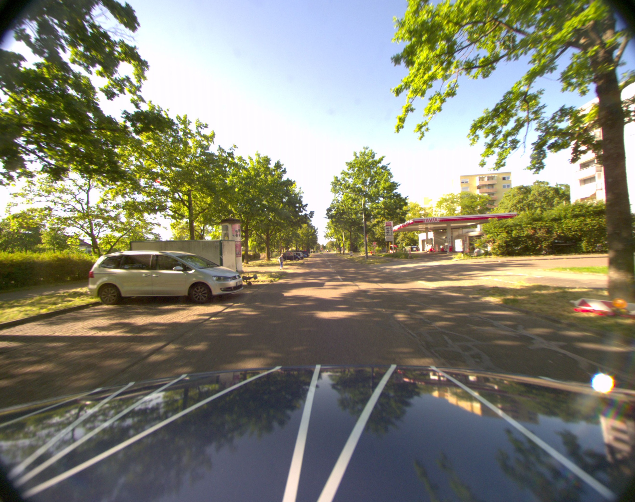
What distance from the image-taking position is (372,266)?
22627 millimetres

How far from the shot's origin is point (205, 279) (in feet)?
23.2

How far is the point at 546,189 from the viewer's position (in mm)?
47916

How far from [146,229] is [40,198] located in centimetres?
580

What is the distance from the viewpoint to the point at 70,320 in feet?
20.0

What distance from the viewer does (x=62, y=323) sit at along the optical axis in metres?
5.86

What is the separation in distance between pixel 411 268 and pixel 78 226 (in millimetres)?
25944

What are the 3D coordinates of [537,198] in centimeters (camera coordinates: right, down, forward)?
(5408, -1359, 5513)

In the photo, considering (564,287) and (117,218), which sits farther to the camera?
(117,218)

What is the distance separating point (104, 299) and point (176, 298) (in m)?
2.31

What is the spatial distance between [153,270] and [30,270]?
12.9 meters

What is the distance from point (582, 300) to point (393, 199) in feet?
81.7

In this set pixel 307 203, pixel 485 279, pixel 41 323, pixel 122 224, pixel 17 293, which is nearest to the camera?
pixel 41 323

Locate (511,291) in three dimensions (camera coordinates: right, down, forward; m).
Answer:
(6.71, 1.32, 7.78)

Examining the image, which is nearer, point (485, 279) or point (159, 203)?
point (485, 279)

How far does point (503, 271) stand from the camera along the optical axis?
12.8m

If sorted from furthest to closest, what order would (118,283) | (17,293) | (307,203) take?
(307,203) → (17,293) → (118,283)

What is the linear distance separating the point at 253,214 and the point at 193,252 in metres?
14.1

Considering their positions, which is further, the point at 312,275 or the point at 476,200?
the point at 476,200

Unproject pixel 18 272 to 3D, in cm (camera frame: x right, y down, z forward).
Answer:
(-1657, 104, 1232)

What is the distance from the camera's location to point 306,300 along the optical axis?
764cm

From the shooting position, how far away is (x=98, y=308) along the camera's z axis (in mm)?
7212

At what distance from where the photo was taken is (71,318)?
6.21 metres
